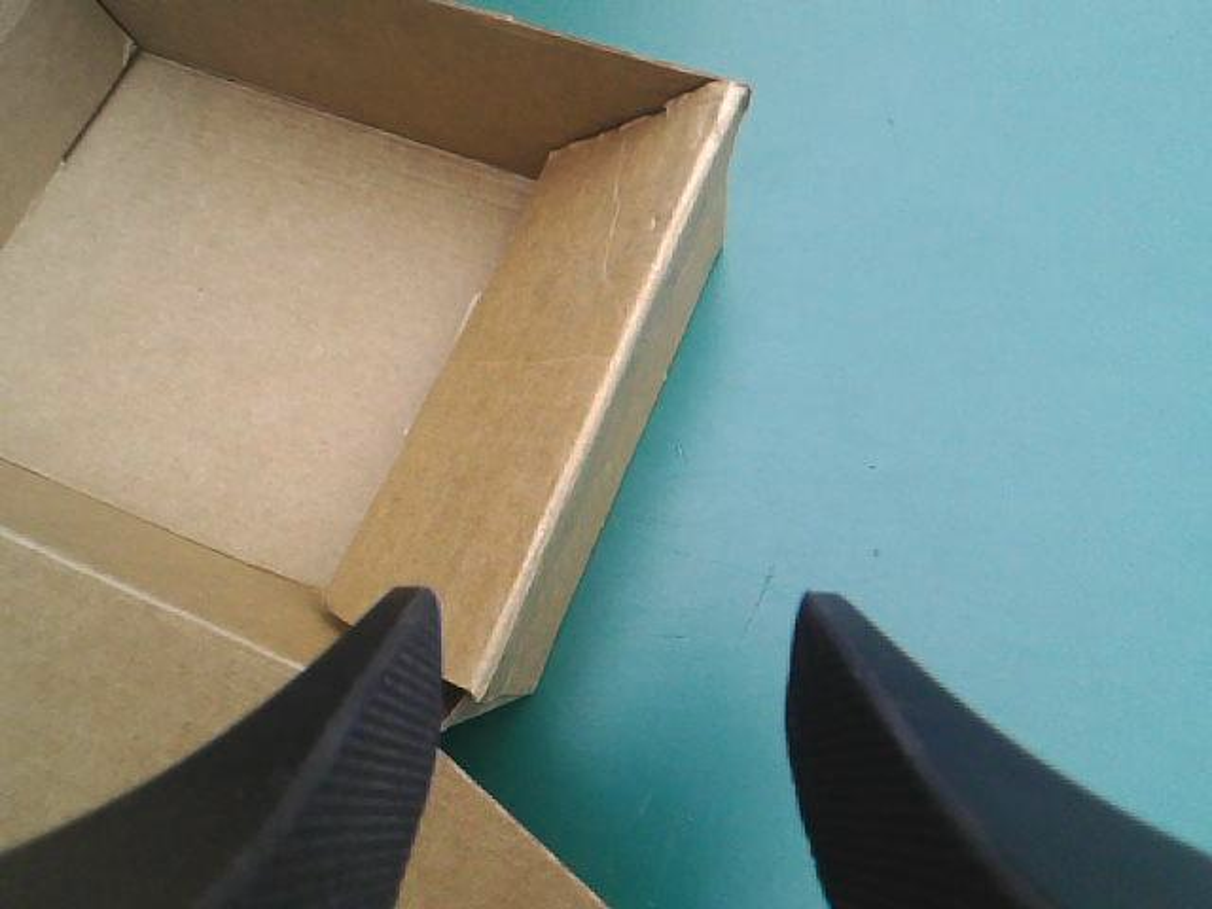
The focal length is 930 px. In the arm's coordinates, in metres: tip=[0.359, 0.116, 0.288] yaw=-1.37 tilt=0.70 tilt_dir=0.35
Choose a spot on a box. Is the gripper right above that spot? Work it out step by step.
Box: at (355, 266)
Going straight down, the gripper lands at: (675, 703)
Offset right in the image: about -0.123 m
Offset up in the image: about 0.160 m
Image right, in the arm's axes = (cos(yaw), sin(yaw)) = (cos(-1.37), sin(-1.37)) = (0.199, -0.980)
Image up, in the arm's axes = (-sin(yaw), cos(yaw)) = (0.980, 0.199)
Move = offset right * image right + offset up * image up = -0.123 * (0.199, -0.980) + 0.160 * (0.980, 0.199) = (0.132, 0.152) m
New position = tip + move = (0.359, 0.116) + (0.132, 0.152) = (0.491, 0.268) m
Distance to move = sqrt(0.132^2 + 0.152^2) = 0.201 m
Lined up (within 0.02 m)? 0.201 >= 0.02, so no
